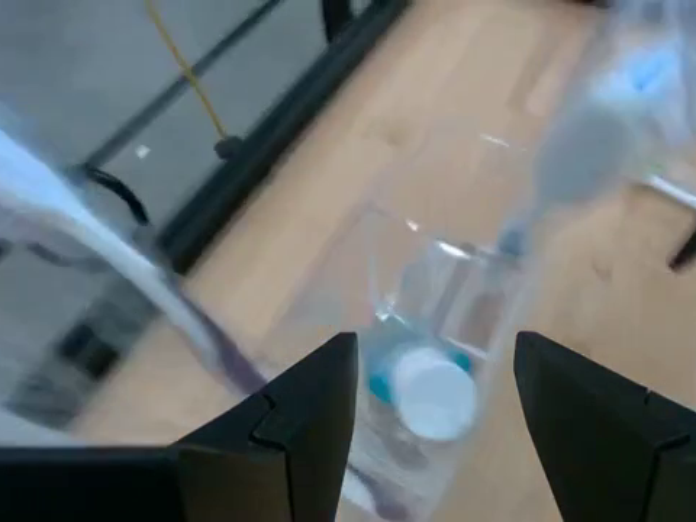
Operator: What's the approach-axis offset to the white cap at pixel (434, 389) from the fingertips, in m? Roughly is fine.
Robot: 0.01 m
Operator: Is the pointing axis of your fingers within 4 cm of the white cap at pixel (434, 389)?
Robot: Yes
